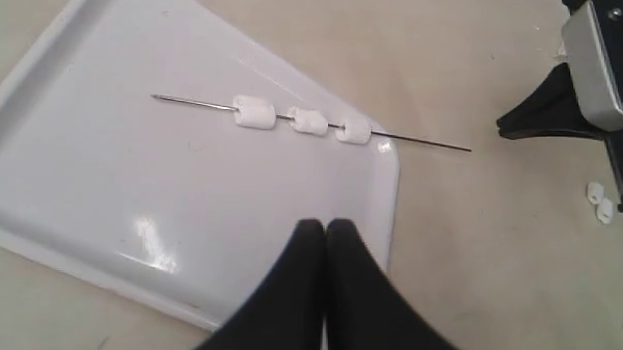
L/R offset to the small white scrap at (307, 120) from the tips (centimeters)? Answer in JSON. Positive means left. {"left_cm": 1.2}
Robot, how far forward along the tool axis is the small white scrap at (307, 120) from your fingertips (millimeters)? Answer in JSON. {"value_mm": 252}
